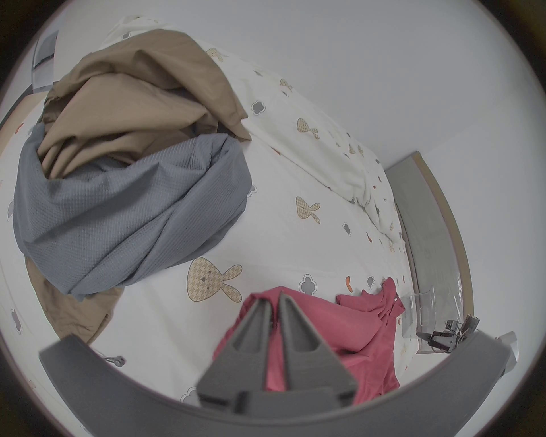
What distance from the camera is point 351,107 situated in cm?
66.6

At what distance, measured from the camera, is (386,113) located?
0.651 meters

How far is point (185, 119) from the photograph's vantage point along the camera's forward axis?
0.124 meters

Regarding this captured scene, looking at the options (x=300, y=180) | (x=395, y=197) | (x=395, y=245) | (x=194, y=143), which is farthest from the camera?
(x=395, y=197)

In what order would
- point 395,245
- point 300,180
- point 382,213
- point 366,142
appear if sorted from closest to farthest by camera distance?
point 300,180 → point 382,213 → point 395,245 → point 366,142

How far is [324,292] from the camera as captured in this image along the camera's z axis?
28.7cm

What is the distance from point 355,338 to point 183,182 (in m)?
0.327

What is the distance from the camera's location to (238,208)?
0.185 meters

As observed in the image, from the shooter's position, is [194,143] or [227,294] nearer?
[194,143]

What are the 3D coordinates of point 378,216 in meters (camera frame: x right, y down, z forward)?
(0.450, -0.013, 0.548)

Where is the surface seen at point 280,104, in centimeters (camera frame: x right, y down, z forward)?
(2.1, -35.0, 38.0)

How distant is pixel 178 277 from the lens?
6.53 inches

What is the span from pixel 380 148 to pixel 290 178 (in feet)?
3.400

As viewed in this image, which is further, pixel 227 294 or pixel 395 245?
pixel 395 245

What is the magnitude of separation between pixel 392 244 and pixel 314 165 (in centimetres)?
64.4

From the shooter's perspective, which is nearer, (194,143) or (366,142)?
(194,143)

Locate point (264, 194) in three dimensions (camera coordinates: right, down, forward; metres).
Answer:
(-0.019, -0.052, 0.303)

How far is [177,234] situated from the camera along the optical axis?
0.120m

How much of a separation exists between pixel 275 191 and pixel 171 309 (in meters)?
0.284

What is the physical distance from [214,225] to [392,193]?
986mm

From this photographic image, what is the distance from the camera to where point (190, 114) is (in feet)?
0.419

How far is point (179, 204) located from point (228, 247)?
0.117 m

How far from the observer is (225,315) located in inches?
6.98
